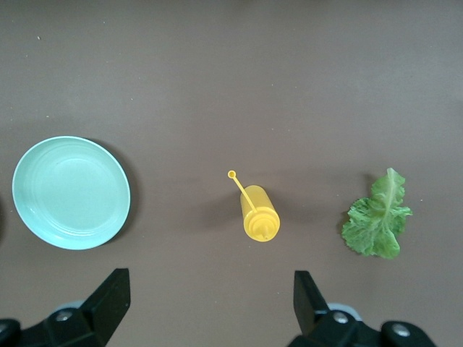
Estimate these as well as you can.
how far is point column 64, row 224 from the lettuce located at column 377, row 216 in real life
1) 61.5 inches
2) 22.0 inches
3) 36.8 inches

2) 22.0 inches

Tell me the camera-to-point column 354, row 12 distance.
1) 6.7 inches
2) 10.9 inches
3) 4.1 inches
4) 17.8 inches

4) 17.8 inches

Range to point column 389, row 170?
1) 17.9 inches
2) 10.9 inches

1) 17.9 inches

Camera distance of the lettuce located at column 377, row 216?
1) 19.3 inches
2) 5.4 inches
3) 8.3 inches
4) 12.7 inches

1) 19.3 inches

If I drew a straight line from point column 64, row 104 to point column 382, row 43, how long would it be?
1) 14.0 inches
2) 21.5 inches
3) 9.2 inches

2) 21.5 inches

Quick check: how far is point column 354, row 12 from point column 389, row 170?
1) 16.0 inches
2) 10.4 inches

2) 10.4 inches

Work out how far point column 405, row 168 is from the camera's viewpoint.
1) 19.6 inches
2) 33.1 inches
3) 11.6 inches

1) 19.6 inches

